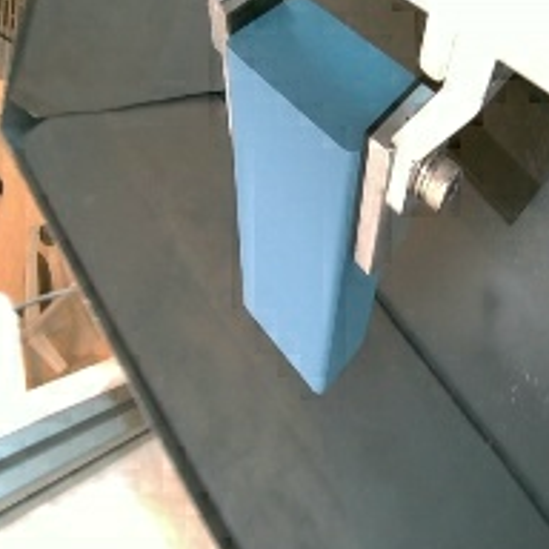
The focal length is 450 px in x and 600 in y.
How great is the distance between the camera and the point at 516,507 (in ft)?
1.181

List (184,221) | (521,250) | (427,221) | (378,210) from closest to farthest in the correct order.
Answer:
(378,210) < (521,250) < (427,221) < (184,221)

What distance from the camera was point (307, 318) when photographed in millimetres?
165

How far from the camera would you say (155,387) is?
400 mm

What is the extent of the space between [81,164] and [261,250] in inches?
15.01

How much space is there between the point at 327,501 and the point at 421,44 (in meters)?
0.306

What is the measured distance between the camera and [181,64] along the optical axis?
19.06 inches

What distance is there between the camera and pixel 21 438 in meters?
0.382

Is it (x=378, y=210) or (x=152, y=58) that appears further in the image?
(x=152, y=58)

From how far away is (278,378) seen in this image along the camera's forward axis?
399 mm

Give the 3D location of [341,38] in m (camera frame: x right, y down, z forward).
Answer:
(0.020, -0.053, 0.131)

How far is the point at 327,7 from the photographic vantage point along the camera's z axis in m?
0.432

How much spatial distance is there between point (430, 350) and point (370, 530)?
5.19 inches

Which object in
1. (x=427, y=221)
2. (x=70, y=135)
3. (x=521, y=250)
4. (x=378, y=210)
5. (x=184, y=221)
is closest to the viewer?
(x=378, y=210)

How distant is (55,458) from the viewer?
387 millimetres

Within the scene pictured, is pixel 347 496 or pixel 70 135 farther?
pixel 70 135

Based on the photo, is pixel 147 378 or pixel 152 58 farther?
pixel 152 58

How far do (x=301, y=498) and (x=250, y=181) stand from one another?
27.0 centimetres

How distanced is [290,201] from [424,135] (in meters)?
0.049

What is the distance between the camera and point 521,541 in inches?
13.85

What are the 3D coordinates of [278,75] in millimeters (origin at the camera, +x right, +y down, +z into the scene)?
(1, -42, 123)

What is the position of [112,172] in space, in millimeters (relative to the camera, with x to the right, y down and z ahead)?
(-170, -81, 476)

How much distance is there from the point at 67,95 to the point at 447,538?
0.500 metres
